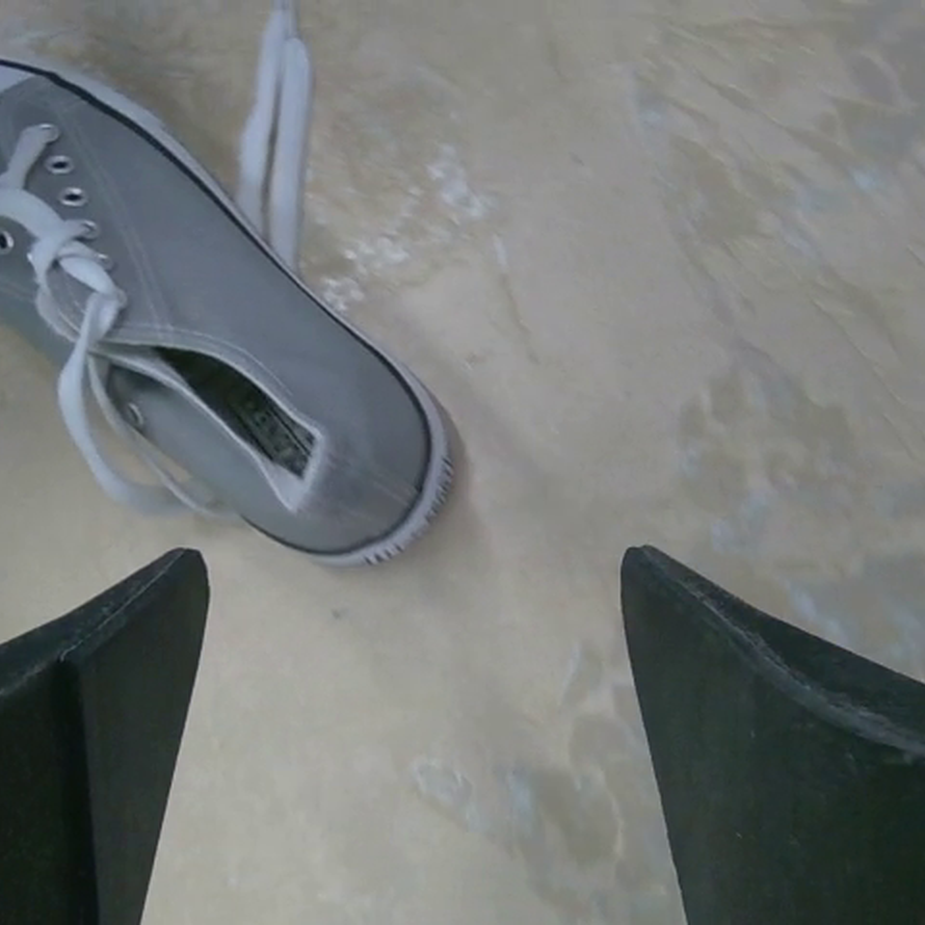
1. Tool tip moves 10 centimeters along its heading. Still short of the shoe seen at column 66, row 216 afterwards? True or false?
True
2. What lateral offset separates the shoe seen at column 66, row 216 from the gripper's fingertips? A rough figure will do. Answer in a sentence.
To line the gripper up with the shoe seen at column 66, row 216, it needs to move 11 centimeters to the left.
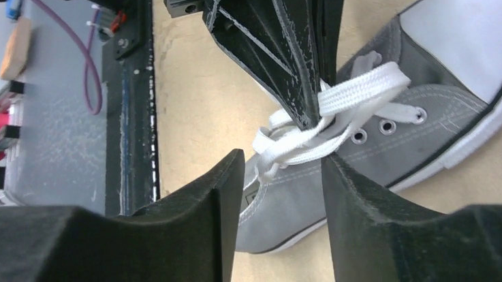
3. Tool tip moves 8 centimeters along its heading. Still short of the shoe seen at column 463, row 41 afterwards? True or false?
False
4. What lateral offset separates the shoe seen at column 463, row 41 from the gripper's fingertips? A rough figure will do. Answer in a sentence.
To line the gripper up with the shoe seen at column 463, row 41, it needs to move 9 centimeters to the right.
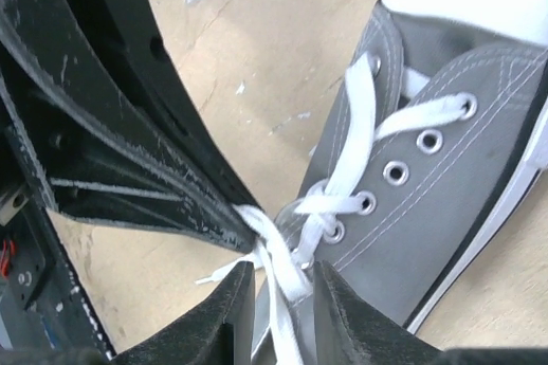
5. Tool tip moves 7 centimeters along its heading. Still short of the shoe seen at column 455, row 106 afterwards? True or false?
False
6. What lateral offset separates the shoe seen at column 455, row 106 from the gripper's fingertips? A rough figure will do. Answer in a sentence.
To line the gripper up with the shoe seen at column 455, row 106, it needs to move 6 centimeters to the right.
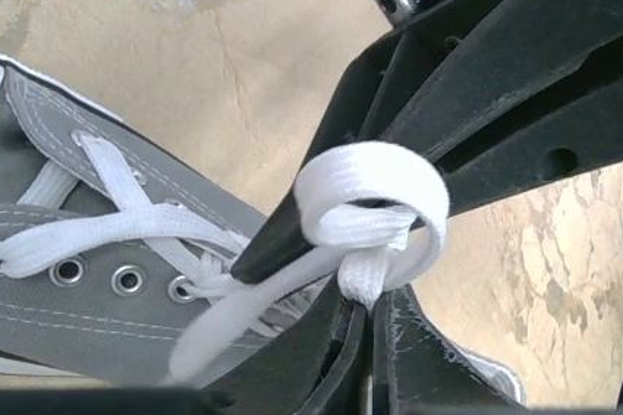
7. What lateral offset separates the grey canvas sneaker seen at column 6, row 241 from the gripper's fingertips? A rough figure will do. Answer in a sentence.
To line the gripper up with the grey canvas sneaker seen at column 6, row 241, it needs to move 9 centimeters to the left.
